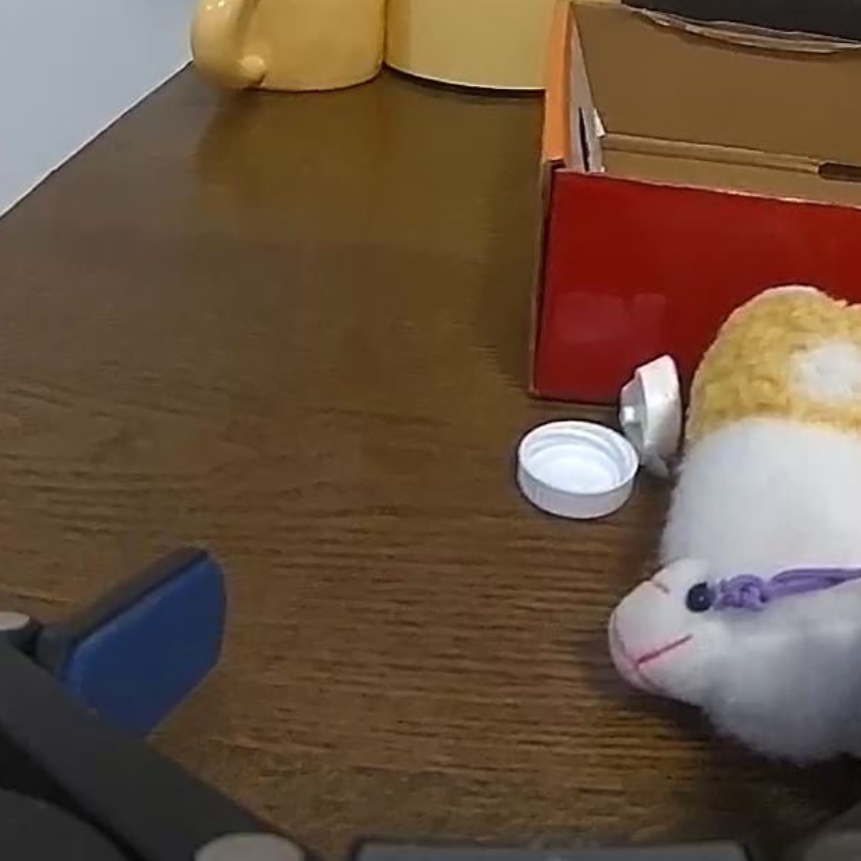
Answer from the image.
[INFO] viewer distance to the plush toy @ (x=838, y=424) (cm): 21.3
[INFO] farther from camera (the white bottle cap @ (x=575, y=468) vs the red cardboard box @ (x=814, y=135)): red cardboard box
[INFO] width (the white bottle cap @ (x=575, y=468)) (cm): 3.0
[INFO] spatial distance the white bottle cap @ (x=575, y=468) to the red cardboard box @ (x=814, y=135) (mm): 288
